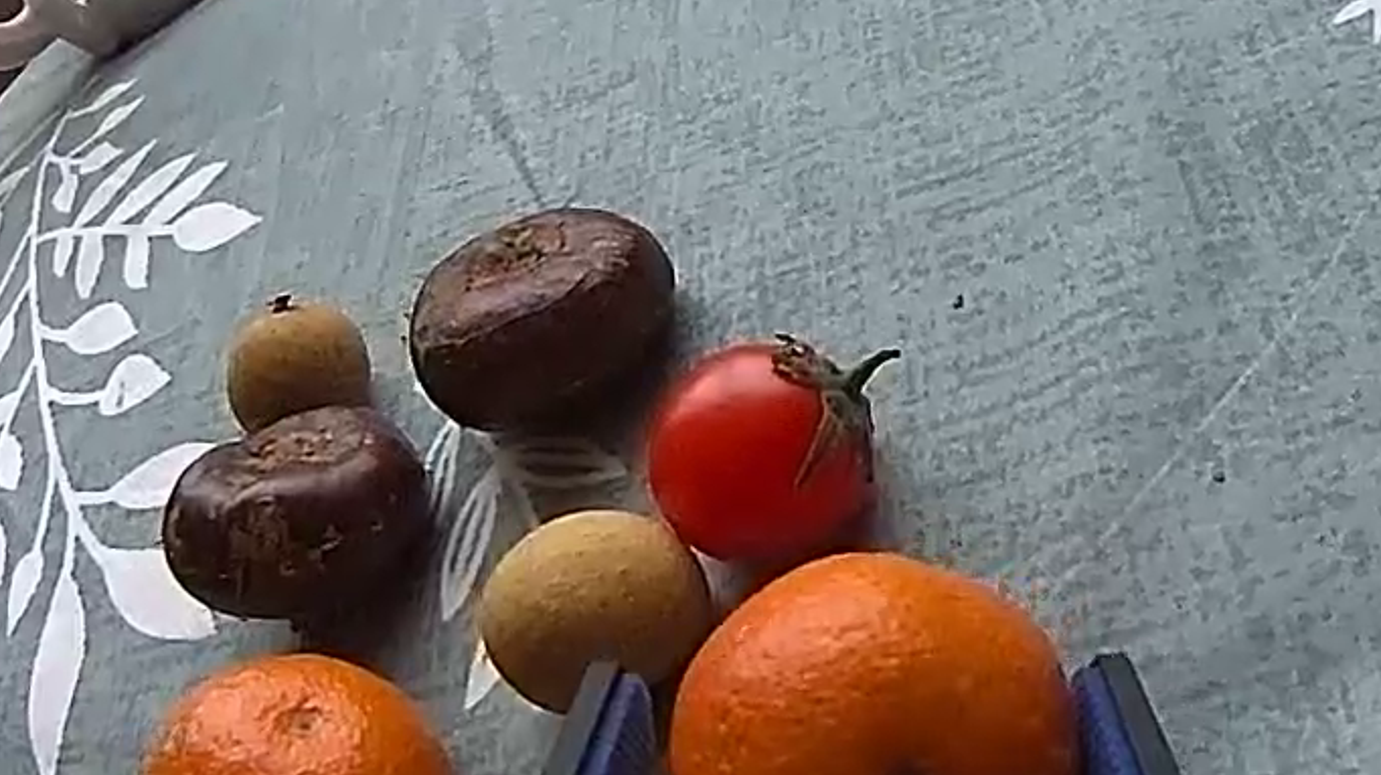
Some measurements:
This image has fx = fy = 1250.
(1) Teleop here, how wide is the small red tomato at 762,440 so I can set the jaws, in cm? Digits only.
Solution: 2.7
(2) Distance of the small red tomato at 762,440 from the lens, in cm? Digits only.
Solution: 14.7
